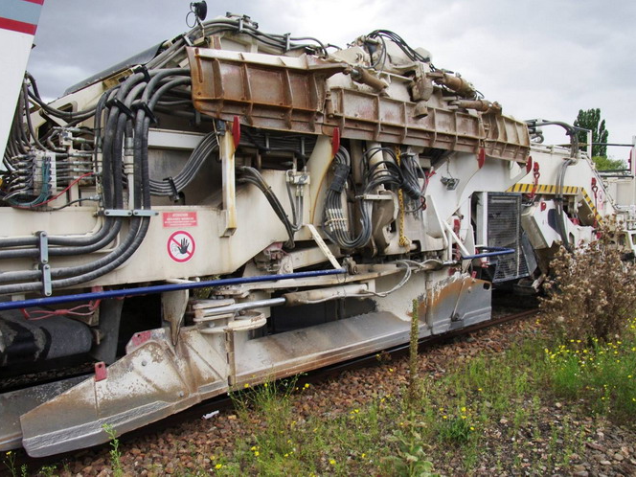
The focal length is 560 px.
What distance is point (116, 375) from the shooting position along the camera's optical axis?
385 cm

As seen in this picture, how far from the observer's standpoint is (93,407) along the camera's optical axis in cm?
370

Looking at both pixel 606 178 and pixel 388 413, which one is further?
pixel 606 178

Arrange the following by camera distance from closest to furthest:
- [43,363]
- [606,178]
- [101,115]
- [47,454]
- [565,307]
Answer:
1. [47,454]
2. [101,115]
3. [43,363]
4. [565,307]
5. [606,178]

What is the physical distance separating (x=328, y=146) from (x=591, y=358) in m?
3.13

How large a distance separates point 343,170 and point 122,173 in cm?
218

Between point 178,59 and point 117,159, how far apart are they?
131cm

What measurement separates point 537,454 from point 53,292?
342cm

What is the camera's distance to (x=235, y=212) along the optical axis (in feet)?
14.5

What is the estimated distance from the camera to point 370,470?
3483mm

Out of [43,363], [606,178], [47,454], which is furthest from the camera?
[606,178]

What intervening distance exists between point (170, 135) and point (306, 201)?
1411 millimetres

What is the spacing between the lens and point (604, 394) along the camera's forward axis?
4487mm

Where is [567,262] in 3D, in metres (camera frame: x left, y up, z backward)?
(-2.78, -0.27, -6.30)

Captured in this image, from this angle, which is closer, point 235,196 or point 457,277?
point 235,196

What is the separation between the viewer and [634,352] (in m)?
5.24

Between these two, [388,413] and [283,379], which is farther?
[283,379]

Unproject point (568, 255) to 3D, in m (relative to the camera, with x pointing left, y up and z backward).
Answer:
(-2.68, -0.18, -6.06)

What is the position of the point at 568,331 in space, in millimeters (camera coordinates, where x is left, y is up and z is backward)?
(-2584, -964, -5841)

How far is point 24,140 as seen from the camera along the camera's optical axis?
13.0 feet

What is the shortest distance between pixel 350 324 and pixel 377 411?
131 cm

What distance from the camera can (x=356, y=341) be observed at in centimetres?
554

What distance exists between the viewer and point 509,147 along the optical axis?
24.7 ft
